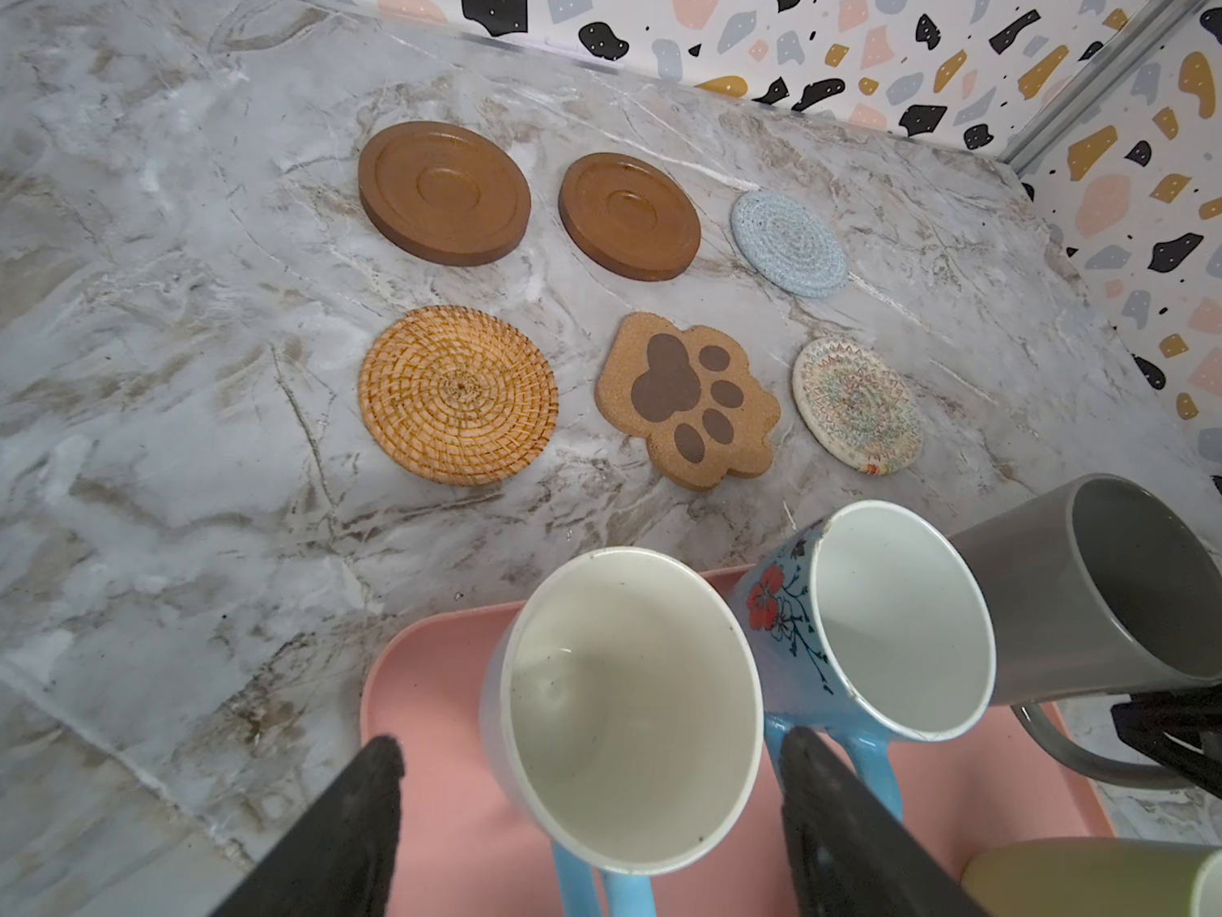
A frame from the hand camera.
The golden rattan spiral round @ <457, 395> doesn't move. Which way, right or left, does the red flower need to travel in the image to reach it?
left
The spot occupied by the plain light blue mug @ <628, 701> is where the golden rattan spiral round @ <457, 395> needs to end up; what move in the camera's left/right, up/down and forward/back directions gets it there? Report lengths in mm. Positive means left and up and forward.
[-89, -128, -62]
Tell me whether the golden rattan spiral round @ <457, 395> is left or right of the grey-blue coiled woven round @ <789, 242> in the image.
left
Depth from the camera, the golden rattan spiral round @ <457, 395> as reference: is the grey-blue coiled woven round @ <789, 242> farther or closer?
farther
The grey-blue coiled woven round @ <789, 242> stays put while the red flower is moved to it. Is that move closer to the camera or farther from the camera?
farther
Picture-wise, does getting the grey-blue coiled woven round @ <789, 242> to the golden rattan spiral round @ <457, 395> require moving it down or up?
down
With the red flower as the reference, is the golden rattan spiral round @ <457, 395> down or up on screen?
up
